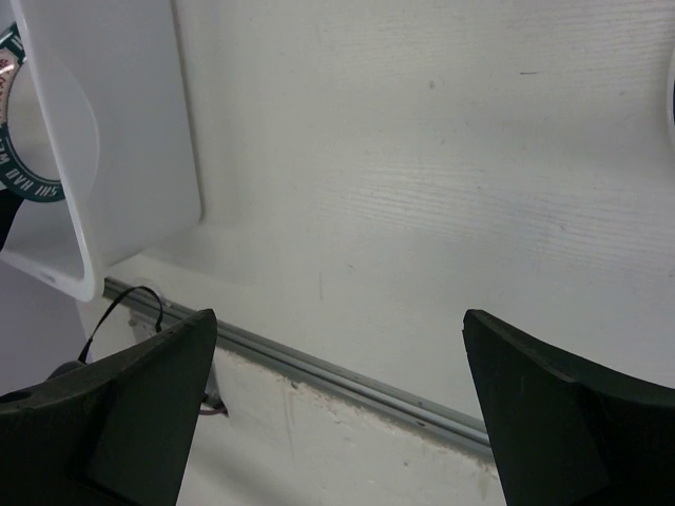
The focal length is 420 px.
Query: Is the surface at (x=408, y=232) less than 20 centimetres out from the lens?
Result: No
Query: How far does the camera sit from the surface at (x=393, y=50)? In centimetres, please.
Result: The depth is 28.8 centimetres.
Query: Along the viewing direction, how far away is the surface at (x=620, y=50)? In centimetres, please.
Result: 21.9 centimetres.
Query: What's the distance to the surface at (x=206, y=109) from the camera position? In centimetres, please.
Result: Depth: 41.2 centimetres.
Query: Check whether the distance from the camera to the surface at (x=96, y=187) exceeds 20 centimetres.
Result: Yes
